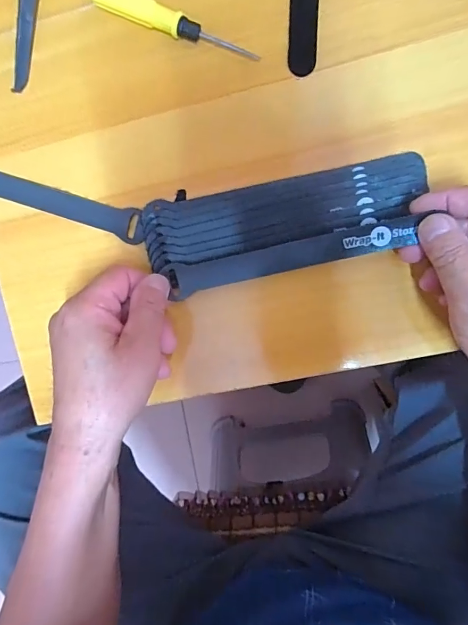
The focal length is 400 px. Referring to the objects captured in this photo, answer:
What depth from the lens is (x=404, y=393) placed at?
0.380 m

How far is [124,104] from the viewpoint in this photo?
0.304 metres

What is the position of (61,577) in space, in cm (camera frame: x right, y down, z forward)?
(-10.8, 16.6, 25.8)

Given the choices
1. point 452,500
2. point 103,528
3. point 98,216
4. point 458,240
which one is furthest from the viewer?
point 452,500

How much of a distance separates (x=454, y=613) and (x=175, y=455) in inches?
22.94

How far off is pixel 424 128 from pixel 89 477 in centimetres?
31.7

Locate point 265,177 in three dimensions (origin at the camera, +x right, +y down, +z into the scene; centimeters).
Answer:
(2.3, -9.9, 29.3)

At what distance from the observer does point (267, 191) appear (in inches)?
11.57

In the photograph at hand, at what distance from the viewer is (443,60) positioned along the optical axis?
0.882ft

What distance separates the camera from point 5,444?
0.354m

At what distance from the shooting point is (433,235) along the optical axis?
249 millimetres

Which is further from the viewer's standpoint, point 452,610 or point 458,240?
point 452,610

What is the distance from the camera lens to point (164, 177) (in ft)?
0.985

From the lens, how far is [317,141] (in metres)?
0.283

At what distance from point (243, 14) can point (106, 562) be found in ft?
1.275

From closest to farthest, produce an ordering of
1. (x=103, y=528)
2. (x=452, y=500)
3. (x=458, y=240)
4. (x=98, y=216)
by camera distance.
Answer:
(x=458, y=240), (x=103, y=528), (x=98, y=216), (x=452, y=500)

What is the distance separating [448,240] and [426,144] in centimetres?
8.0

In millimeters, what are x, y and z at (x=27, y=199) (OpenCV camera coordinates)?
(-161, -89, 315)

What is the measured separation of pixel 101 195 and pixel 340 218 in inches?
7.03

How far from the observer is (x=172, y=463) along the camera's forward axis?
83.8 centimetres

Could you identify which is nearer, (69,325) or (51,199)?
(69,325)

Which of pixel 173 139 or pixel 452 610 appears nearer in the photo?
pixel 173 139

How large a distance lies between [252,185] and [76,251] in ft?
0.476
